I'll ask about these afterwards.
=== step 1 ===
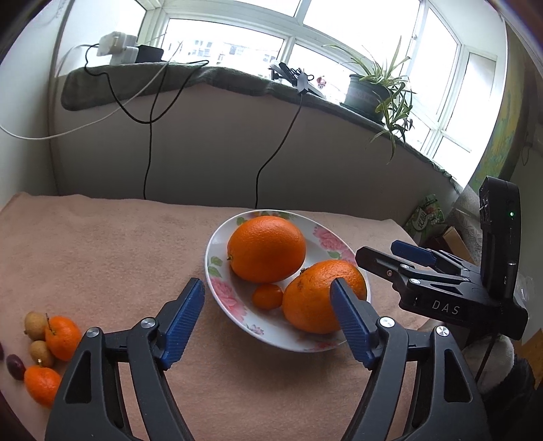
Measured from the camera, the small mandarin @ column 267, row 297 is 17.9 cm away.
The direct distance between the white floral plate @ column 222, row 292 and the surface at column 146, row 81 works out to 35.8 cm.
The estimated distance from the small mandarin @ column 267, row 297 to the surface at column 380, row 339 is 12.4 cm.
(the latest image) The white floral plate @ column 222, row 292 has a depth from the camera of 16.2 cm.
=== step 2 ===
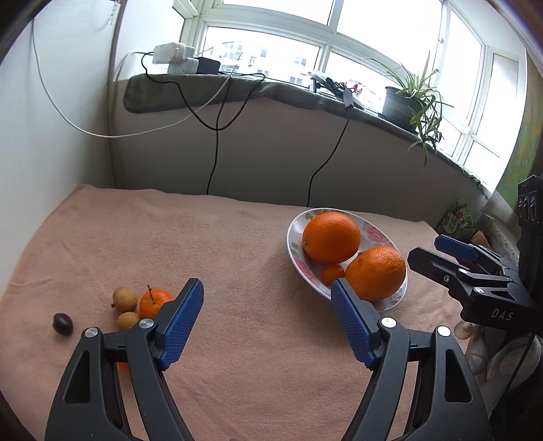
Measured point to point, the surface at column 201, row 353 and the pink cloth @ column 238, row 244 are 14.5 cm apart.
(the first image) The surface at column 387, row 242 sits 36.1 cm from the camera.
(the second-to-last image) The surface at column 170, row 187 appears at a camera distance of 38.9 cm.
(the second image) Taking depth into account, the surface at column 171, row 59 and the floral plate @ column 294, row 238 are 43.1 cm apart.
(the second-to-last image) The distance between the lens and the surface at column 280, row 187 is 46.7 cm.
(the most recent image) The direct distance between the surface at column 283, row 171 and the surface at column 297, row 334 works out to 36.0 cm.
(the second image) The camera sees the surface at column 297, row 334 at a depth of 18.6 cm.
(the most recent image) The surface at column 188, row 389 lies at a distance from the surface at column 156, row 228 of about 20.3 cm.
